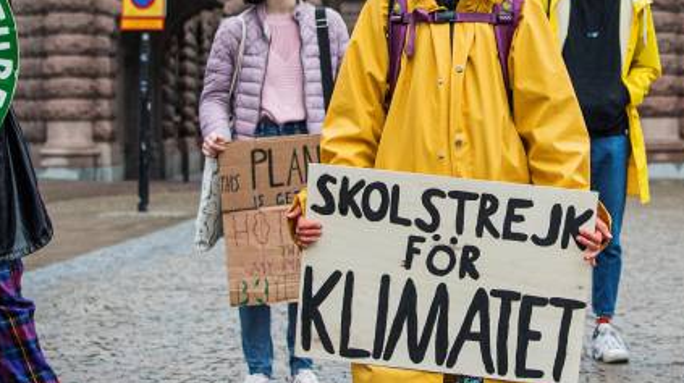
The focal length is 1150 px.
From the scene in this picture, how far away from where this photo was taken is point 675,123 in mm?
23457

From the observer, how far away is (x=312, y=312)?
2.83 meters

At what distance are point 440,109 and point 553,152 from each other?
0.30 metres

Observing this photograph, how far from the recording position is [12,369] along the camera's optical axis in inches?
145

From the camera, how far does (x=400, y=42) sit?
2971 millimetres

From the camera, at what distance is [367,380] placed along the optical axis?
110 inches

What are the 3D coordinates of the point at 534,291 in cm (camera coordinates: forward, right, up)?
(278, 47, -24)

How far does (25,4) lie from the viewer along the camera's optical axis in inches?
957

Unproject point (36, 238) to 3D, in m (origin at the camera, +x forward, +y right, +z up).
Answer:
(3.80, -1.01, -0.15)

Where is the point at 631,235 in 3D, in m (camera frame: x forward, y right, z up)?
(12.24, 3.11, -0.47)

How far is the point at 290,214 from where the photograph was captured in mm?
2873

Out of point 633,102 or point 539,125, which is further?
point 633,102

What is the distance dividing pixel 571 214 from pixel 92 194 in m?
17.5

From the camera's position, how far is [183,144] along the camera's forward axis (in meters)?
29.5

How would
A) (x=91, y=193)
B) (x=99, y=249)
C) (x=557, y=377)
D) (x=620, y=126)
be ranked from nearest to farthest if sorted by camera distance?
(x=557, y=377) < (x=620, y=126) < (x=99, y=249) < (x=91, y=193)

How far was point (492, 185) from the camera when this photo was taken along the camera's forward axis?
2.76m

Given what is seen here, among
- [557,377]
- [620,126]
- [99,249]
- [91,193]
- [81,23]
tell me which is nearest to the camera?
[557,377]

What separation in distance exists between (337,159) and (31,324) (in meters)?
1.41

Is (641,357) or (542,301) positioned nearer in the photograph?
(542,301)

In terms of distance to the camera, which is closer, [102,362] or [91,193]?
[102,362]

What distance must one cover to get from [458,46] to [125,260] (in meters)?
7.32

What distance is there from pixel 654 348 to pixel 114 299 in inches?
142

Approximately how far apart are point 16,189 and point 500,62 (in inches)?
67.8
